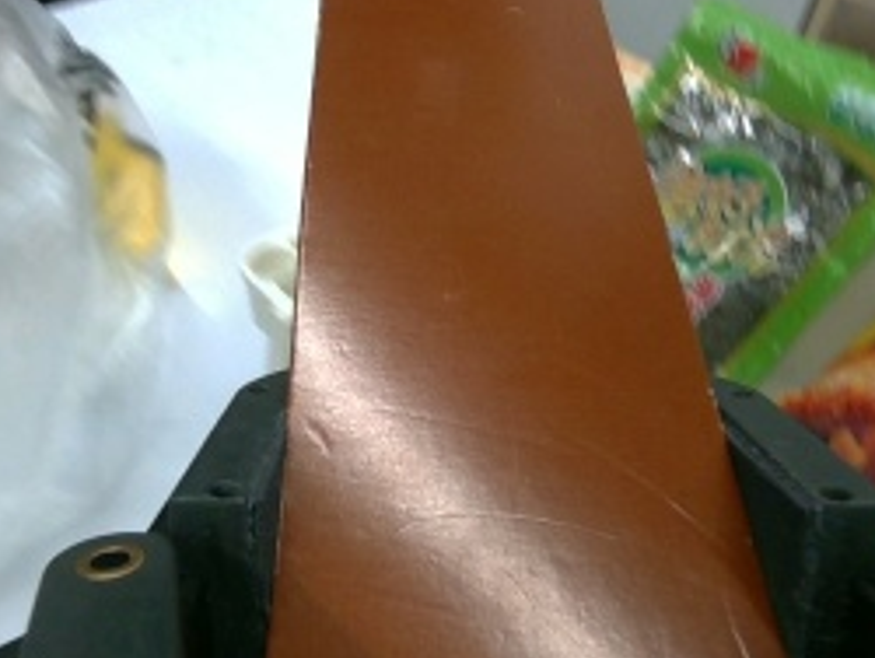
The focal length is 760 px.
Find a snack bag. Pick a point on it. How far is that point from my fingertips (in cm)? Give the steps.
Where the fingertips would meet: at (485, 421), depth ≈ 11.2 cm
Snack bag: at (799, 148), depth ≈ 25.7 cm
Forward = object depth − fingertip depth = 25.7 − 11.2 = 14.5 cm
Right of the fingertips ≈ 11.8 cm
Down from the fingertips ≈ -8.4 cm
Distance = √(forward² + right² + down²) = √(14.5² + 11.8² + (-8.4)²) = 20.5 cm
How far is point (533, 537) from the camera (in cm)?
7.8
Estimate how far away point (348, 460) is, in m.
0.082
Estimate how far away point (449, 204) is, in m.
0.102
